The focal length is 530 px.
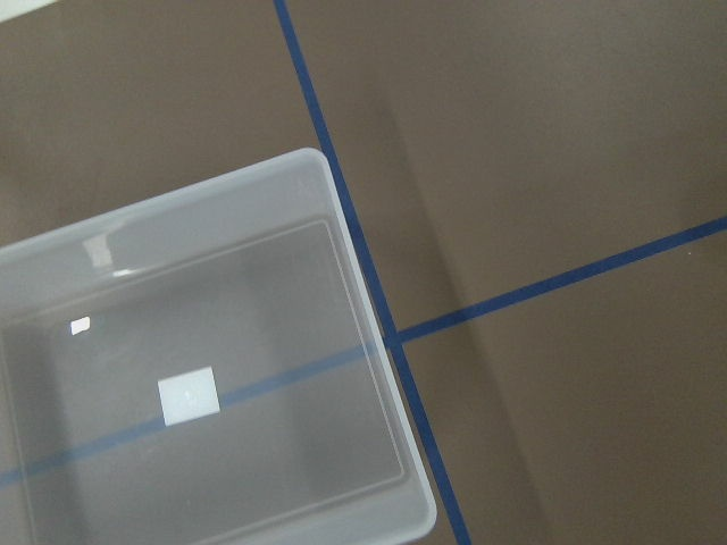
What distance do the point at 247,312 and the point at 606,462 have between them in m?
0.298

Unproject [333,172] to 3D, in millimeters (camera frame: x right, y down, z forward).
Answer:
(-26, -88, 451)

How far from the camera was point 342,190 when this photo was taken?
447 mm

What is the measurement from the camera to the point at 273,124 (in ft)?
1.520

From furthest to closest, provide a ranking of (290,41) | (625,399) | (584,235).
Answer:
(290,41), (584,235), (625,399)

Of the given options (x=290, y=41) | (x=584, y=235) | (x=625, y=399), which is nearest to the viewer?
(x=625, y=399)

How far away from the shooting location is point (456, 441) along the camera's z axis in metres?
0.402

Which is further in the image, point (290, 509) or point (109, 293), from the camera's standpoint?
point (109, 293)

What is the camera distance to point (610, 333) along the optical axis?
16.10 inches

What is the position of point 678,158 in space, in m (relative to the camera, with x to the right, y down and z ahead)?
(0.258, -0.096, 0.432)

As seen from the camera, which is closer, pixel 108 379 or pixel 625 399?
pixel 625 399

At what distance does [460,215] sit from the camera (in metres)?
0.436

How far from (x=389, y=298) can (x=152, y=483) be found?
23.4 cm

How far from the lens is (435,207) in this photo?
1.438ft

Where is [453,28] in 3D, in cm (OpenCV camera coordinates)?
(7.9, -21.9, 46.8)

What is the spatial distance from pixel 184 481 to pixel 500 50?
0.443 metres

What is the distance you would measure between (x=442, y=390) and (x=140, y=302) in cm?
25.7

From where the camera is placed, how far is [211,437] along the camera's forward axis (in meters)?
0.414

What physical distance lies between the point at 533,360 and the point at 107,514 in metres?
0.351

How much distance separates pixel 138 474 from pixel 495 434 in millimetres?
279

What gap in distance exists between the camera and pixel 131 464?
41.4 cm

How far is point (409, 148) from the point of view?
450mm
